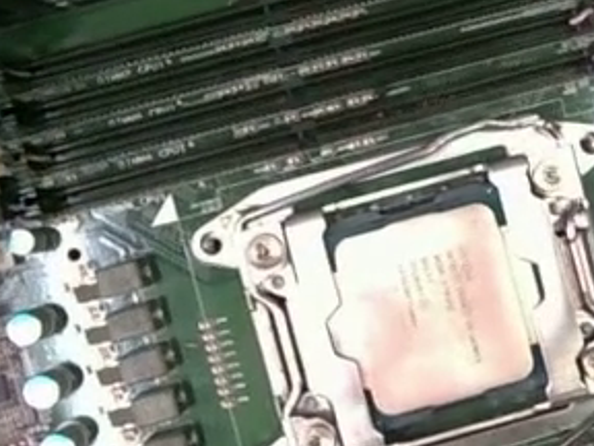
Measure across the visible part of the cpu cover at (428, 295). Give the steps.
Physical size ≈ 6.8 cm
Opposite edges: (388, 156), (468, 434)
Size in the image = √((468 - 388)² + (434 - 156)²) = 289 px
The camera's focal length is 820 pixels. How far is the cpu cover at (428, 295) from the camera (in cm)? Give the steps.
Distance = focal length · physical size / size in the image = 820 · 6.8 / 289 = 19.3 cm
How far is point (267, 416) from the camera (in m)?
0.195
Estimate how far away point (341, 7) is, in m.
0.195
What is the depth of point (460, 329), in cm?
19.0
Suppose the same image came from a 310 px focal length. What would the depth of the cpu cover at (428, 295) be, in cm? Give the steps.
Distance = focal length · physical size / size in the image = 310 · 6.8 / 289 = 7.3 cm
